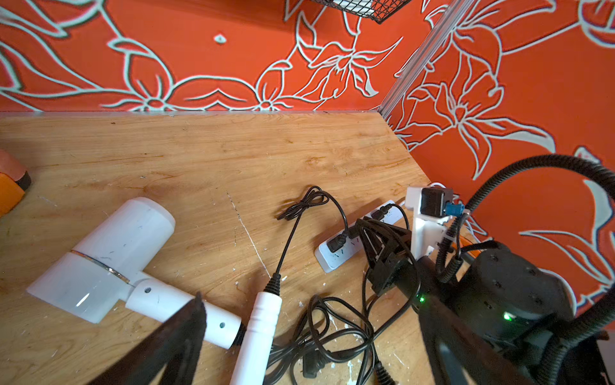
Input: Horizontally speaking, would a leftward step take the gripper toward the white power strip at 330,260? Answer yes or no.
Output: no
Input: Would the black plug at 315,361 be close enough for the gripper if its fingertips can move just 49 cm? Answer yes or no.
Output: yes
